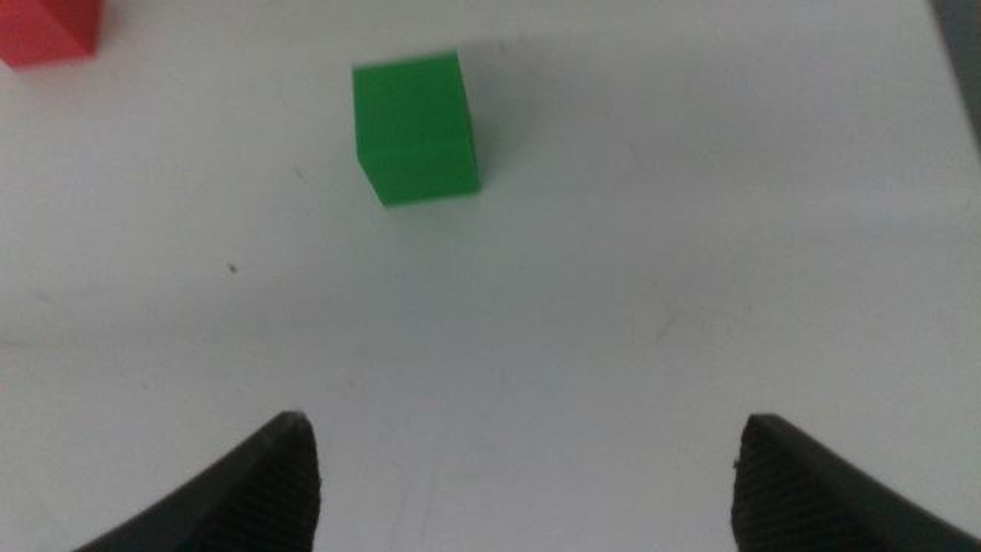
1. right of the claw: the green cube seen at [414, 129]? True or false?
False
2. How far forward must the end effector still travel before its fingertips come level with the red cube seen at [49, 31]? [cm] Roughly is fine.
31
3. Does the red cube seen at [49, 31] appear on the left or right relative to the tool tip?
left
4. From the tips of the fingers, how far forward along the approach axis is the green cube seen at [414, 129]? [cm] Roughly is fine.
22
